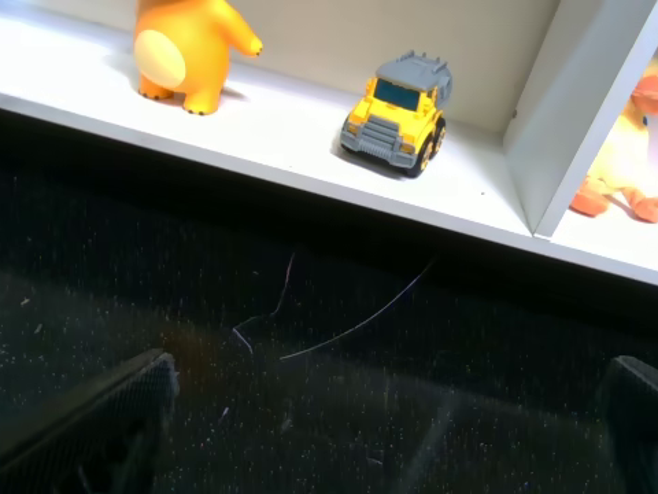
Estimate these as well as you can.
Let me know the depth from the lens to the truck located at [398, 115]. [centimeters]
The camera is 29.6 cm from the truck located at [398, 115].
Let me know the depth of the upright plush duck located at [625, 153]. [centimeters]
The camera is 33.8 cm from the upright plush duck located at [625, 153].
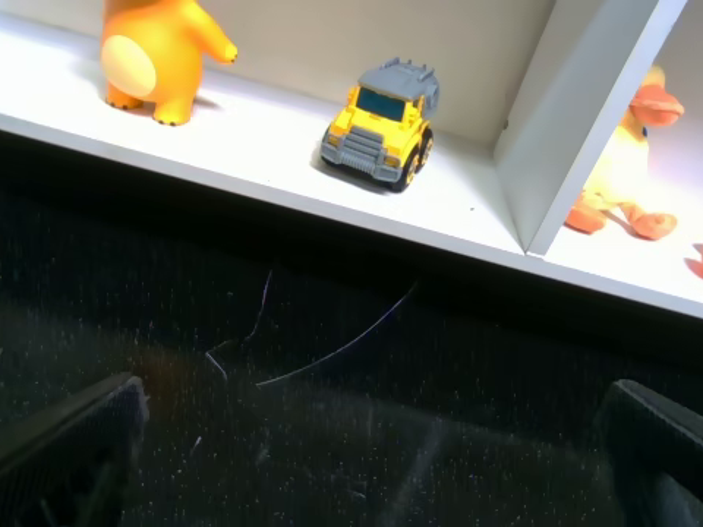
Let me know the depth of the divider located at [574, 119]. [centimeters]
The camera is 28.4 cm from the divider located at [574, 119].
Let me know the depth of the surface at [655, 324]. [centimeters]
The camera is 43.8 cm from the surface at [655, 324].
